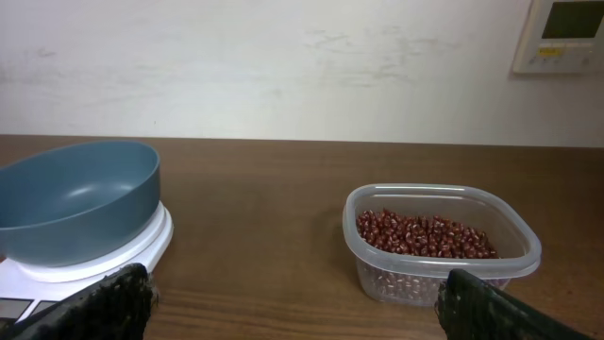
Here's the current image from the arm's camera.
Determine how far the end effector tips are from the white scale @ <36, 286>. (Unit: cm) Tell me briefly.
About 31.9 cm straight-line.
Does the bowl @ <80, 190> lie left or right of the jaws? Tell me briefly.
Going by the photo, left.
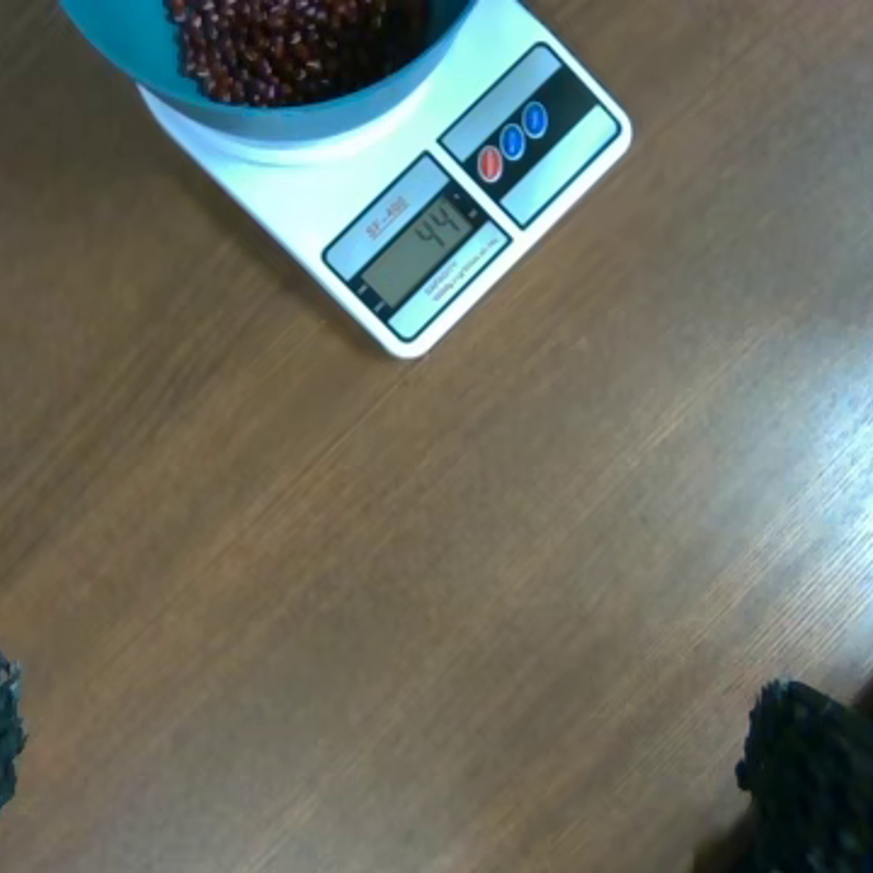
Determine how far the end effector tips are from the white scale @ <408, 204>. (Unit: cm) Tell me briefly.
About 28.7 cm straight-line.
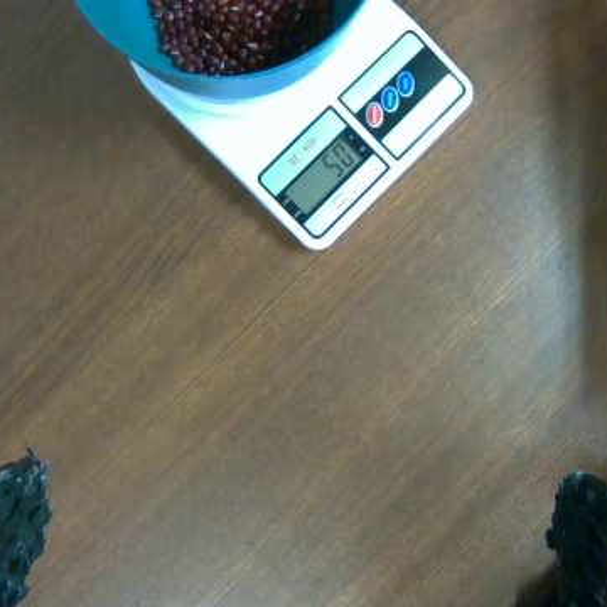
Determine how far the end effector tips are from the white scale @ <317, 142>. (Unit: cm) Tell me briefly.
About 28.8 cm straight-line.
